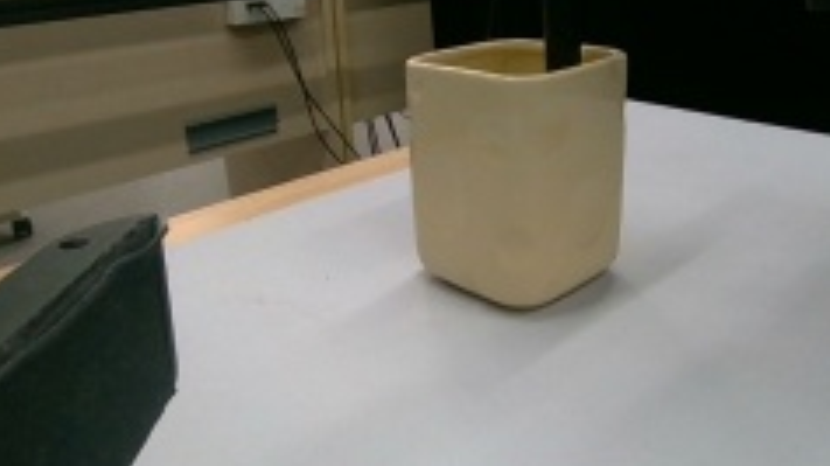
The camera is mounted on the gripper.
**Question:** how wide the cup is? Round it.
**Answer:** It's about 0.10 m across.

